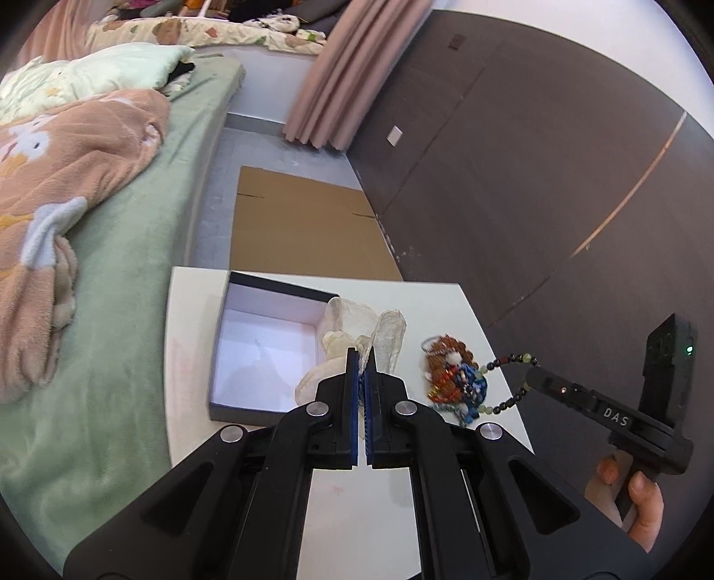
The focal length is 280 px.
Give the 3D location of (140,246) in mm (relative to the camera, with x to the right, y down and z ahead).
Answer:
(-254, -47, 246)

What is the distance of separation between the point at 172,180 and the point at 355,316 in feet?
1.26

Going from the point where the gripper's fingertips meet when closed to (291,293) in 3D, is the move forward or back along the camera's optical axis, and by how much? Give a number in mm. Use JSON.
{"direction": "forward", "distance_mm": 117}

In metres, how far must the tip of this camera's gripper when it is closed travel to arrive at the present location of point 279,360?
0.15

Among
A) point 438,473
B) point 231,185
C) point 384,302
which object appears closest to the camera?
point 438,473

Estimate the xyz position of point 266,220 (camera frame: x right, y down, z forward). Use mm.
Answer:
(-354, -258, 1014)

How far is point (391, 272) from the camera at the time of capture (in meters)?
1.16

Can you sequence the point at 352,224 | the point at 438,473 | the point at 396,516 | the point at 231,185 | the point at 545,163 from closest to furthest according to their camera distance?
the point at 438,473
the point at 396,516
the point at 545,163
the point at 231,185
the point at 352,224

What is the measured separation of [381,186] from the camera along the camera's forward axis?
1349 millimetres

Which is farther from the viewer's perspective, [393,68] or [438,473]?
[393,68]

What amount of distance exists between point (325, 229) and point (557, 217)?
88.0 centimetres

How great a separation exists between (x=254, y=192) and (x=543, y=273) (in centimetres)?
112.5

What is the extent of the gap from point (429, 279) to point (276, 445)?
102.2 cm

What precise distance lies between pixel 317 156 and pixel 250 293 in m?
1.54

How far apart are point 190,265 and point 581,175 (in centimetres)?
101.1

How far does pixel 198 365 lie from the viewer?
0.689 ft

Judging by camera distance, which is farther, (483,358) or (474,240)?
(474,240)

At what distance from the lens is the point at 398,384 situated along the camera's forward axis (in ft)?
0.31

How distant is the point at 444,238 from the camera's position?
974 mm

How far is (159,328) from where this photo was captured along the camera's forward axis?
0.22 meters

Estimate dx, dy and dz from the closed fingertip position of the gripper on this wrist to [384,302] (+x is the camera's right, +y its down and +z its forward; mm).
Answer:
(37, -13, 239)

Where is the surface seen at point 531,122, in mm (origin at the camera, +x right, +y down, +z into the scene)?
(562, -528, 633)

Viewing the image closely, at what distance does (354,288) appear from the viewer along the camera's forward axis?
14.11 inches

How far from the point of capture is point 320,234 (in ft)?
3.63

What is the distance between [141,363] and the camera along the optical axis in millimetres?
185

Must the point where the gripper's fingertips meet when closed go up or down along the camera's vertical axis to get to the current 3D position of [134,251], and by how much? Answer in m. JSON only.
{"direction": "up", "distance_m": 0.075}

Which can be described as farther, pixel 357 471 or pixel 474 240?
pixel 474 240
